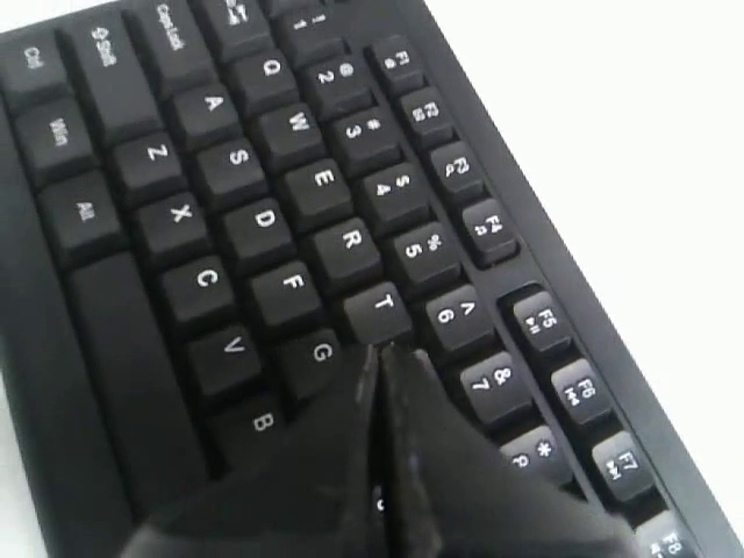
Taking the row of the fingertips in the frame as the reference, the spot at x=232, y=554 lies below it.
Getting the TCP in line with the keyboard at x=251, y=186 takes 1.3 inches left and 1.5 inches up.
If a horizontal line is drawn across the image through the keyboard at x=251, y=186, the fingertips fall below it.
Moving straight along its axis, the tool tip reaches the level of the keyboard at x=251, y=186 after 1.9 inches.
